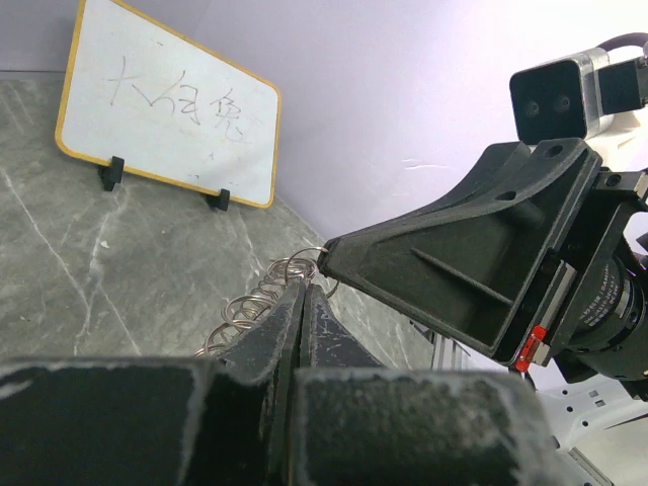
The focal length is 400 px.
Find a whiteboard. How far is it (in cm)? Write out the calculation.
Pixel: (154, 100)
Edges: (67, 71), (278, 128)
Apparent size = sqrt((278 - 67)^2 + (128 - 71)^2) = 219 px
Actual size: about 29.6 cm
Depth = focal length * actual size / apparent size = 400 * 29.6 / 219 = 54.1 cm
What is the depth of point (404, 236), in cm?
15.4
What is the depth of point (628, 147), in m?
0.20
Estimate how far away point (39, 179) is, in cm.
42.1
